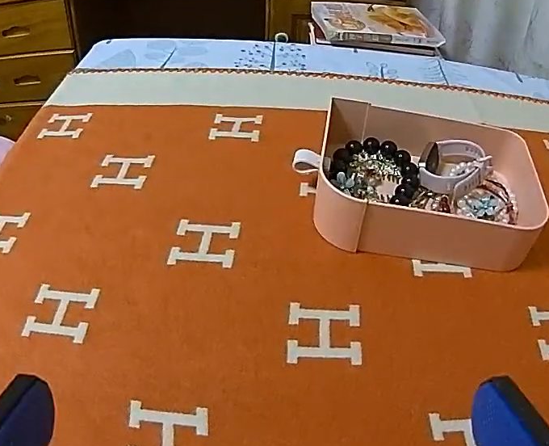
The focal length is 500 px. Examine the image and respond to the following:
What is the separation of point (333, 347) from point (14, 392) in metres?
0.23

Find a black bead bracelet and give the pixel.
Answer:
(372, 170)

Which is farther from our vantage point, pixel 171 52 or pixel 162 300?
pixel 171 52

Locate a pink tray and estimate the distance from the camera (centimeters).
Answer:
[429, 244], 34.4 centimeters

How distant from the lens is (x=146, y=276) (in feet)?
1.11

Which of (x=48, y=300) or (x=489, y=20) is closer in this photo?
(x=48, y=300)

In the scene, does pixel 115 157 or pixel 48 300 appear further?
pixel 115 157

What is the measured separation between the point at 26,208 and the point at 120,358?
0.575 feet

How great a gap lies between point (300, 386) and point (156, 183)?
0.21m

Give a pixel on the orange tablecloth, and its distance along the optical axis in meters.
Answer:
(245, 308), 0.322 meters

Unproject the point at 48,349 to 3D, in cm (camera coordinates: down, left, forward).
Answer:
(8.1, 14.6, 29.1)

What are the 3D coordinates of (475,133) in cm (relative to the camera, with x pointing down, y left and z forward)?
(-8.1, -18.0, 41.6)

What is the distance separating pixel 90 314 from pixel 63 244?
7.4 centimetres

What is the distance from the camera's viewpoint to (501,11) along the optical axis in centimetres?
77.0

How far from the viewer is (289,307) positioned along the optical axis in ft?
1.06

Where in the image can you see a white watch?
(457, 170)

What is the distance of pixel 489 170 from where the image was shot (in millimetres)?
388

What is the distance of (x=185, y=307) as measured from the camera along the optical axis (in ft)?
1.05

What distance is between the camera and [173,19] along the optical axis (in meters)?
1.34

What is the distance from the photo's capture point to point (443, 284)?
34.2 centimetres

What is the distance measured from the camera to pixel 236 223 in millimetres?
379
